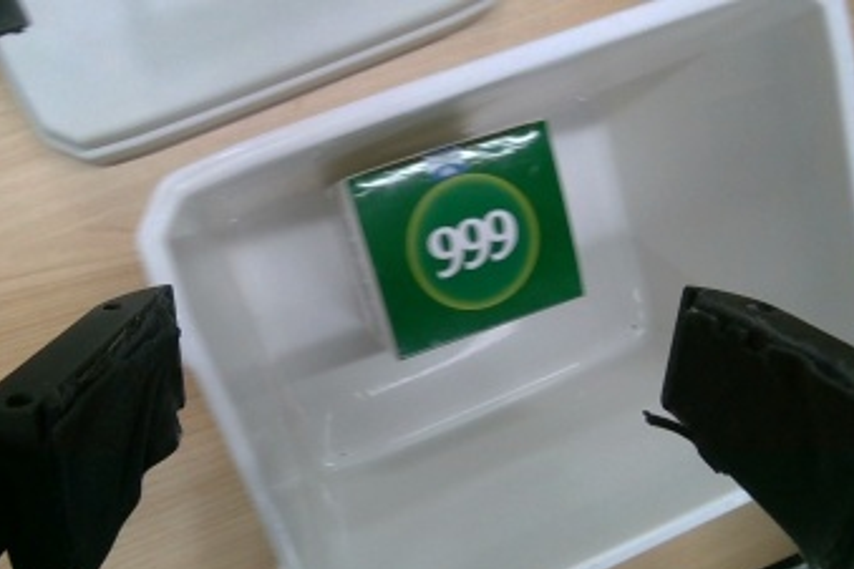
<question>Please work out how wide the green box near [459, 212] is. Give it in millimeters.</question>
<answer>The true width of the green box near [459, 212] is 84 millimeters.</answer>
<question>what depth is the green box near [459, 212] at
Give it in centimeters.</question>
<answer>The camera sees the green box near [459, 212] at a depth of 21.6 centimeters.</answer>
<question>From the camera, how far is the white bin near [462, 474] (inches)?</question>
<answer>In camera coordinates, the white bin near [462, 474] has a depth of 11.5 inches.</answer>
